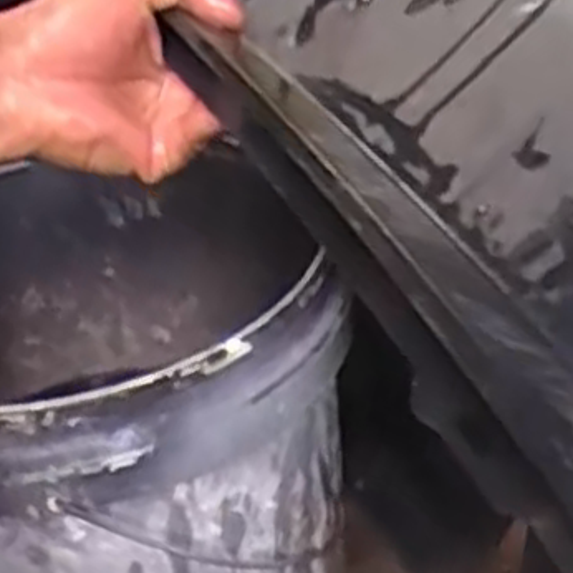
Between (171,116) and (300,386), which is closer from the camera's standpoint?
(171,116)

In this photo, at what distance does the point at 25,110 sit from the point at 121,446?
0.502ft

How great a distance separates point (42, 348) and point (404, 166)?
0.474 metres

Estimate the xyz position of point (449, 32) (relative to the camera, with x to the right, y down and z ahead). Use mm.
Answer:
(59, -92, 422)

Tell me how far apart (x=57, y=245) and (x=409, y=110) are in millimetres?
430

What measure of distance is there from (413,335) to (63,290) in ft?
1.741

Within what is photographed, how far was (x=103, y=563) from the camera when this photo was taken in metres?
0.561

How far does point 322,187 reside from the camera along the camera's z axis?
14.25 inches

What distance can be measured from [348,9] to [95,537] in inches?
10.86

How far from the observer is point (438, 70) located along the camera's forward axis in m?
0.407

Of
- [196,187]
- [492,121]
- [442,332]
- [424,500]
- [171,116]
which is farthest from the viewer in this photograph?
[196,187]

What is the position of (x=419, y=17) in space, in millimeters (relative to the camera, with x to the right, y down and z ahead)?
(50, -100, 438)

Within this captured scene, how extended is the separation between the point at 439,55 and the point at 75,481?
0.248 m

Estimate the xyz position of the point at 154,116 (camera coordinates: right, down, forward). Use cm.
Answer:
(-5.8, -7.4, 50.9)

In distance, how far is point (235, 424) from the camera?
1.751ft

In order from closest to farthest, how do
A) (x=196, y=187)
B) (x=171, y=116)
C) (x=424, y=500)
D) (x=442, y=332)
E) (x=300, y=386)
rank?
(x=442, y=332) → (x=171, y=116) → (x=300, y=386) → (x=424, y=500) → (x=196, y=187)

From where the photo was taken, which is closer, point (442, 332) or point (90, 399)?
point (442, 332)

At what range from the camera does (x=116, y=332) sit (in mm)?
816

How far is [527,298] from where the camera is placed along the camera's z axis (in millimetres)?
324

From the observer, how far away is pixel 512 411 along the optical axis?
0.265m

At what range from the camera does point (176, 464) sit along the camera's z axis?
0.524 m

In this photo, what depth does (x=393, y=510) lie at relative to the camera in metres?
0.710
